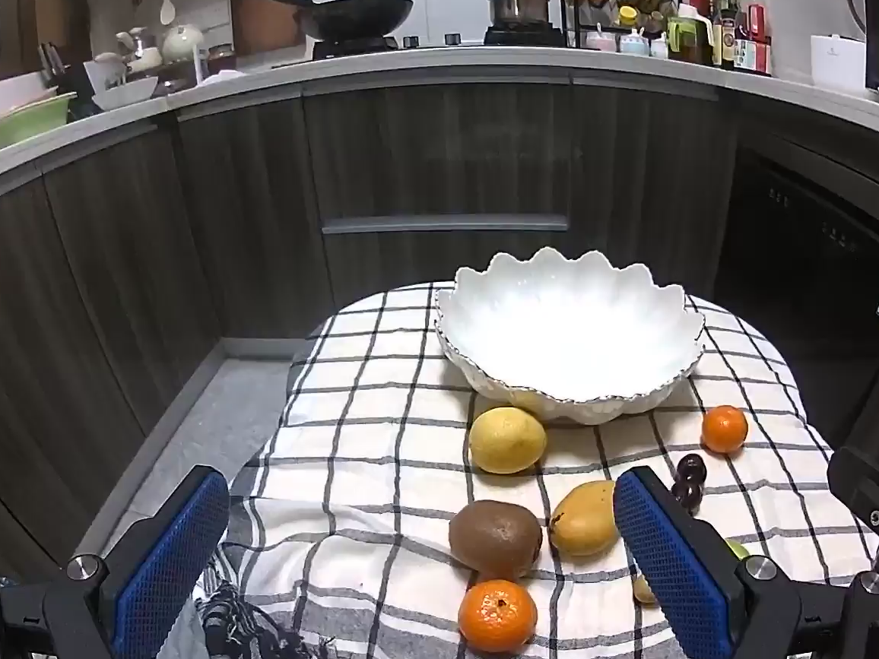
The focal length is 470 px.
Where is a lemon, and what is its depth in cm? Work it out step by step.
Pixel: (507, 440)
Opposite edges: (507, 406), (507, 476)
Size in the image = 476 - 406 = 70 px
Real size ≈ 5.6 cm
Depth = focal length × real size / size in the image = 470 × 5.6 / 70 = 37.6 cm
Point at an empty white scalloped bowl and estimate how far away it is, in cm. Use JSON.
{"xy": [568, 337], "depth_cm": 52.7}
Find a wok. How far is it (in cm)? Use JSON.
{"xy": [355, 14], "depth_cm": 96.0}
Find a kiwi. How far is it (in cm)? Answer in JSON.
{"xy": [496, 539], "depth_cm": 27.0}
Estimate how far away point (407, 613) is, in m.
0.270
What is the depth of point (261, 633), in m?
0.237
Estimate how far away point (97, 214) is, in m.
0.786
